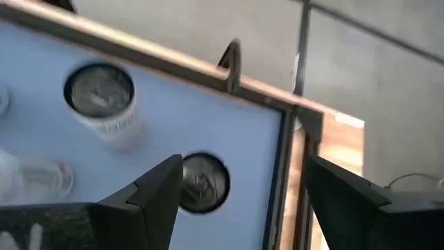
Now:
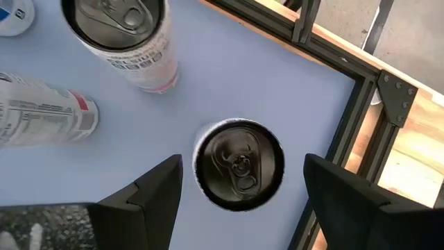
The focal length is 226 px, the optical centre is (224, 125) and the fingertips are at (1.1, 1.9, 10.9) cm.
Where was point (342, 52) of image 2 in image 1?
[266, 94]
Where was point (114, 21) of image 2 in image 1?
[100, 98]
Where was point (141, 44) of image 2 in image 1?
[120, 112]
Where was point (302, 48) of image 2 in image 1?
[236, 95]
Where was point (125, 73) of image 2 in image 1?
[105, 135]
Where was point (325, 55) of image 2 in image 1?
[254, 99]
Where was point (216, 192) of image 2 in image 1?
[186, 203]
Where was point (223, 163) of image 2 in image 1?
[188, 183]
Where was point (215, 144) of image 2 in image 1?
[185, 171]
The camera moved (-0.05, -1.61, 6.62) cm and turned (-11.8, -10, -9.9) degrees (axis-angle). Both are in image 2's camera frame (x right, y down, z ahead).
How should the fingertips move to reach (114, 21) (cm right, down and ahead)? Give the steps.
Match in image 1: (100, 98)
Lens distortion: small
Corrected for the turn = (100, 98) rotated by (11.8, 10, 9.9) degrees = (152, 35)
Disparity in x = 152 - 114 = 38 px
Pixels from centre = 152 - 224 = -72 px
Depth = (focal length * move right - pixels from centre * move ahead) / disparity = (226 * (-0.05) - (-72) * 6.62) / 38 = (-11.3 - (-476.64)) / 38 = 465.34 / 38 = 12.2 cm
Right of the camera ~ -6.1 cm
Down from the camera ~ -5.8 cm
Offset = (right, down, depth) - fingertips = (-6.1, -5.8, 12.2) - (1.1, 1.9, 10.9) = (-7.2, -7.7, 1.3) cm
Between the fingers? no
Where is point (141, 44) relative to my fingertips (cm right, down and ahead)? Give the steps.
Match in image 1: (120, 112)
Lens distortion: small
Corrected for the turn = (120, 112) rotated by (11.8, 10, 9.9) degrees = (169, 52)
Disparity in x = 169 - 141 = 28 px
Pixels from centre = 169 - 224 = -55 px
Depth = (focal length * move right - pixels from centre * move ahead) / disparity = (226 * (-0.05) - (-55) * 6.62) / 28 = (-11.3 - (-364.1)) / 28 = 352.8 / 28 = 12.6 cm
Right of the camera = (x - centre x) * depth / focal length = (141 - 224) * 12.6 / 226 = -4.6 cm
Down from the camera = (y - centre y) * depth / focal length = (44 - 125) * 12.6 / 226 = -4.5 cm
Offset = (right, down, depth) - fingertips = (-4.6, -4.5, 12.6) - (1.1, 1.9, 10.9) = (-5.7, -6.4, 1.7) cm
Between the fingers? no
